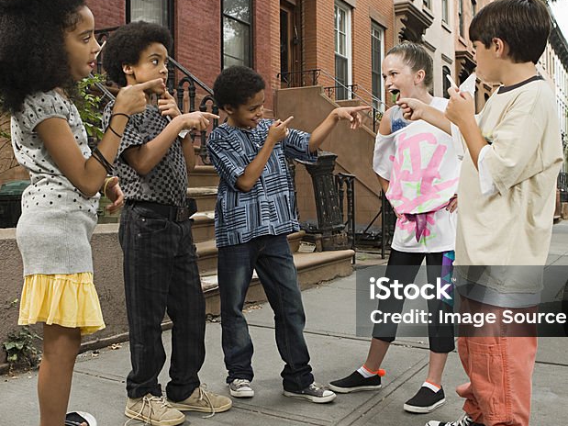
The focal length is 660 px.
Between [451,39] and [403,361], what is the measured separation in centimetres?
1993

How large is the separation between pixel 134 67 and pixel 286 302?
4.87 feet

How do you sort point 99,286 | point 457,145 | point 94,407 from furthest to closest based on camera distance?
point 99,286, point 94,407, point 457,145

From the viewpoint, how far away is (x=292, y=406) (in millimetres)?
3537

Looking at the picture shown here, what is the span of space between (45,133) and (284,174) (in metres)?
1.60

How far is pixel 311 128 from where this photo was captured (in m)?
12.1

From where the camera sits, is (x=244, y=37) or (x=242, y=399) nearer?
(x=242, y=399)

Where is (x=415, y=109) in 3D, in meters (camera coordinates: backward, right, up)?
(-2.86, 0.57, 0.45)

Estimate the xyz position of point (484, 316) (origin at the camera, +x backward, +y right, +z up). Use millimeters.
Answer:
(-2606, 785, -403)

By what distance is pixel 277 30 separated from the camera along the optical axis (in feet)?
41.0

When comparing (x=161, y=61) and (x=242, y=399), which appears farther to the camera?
(x=242, y=399)

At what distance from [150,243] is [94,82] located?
123 inches

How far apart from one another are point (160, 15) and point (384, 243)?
15.7 ft

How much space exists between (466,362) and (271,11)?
10533mm

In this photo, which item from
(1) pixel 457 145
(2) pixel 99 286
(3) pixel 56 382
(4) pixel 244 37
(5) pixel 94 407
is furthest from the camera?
(4) pixel 244 37

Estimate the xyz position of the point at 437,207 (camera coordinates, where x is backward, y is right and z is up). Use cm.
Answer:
(-342, 79, 3)

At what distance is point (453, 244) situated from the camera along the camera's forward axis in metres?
3.46

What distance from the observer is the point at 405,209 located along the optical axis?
3488mm

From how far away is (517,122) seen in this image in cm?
246

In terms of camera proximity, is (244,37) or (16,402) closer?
(16,402)

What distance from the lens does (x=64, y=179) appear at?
244 centimetres

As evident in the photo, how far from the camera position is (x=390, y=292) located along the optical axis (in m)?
3.54

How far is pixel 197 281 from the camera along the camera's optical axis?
3.34 metres
